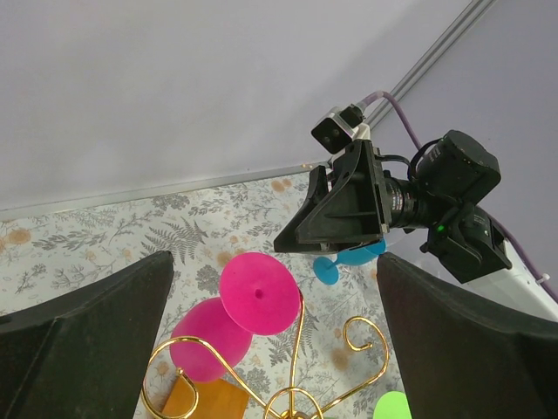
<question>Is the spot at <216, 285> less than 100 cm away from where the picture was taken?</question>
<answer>Yes</answer>
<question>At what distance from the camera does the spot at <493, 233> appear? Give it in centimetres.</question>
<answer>39 cm</answer>
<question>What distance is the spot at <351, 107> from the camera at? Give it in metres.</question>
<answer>0.38 m</answer>
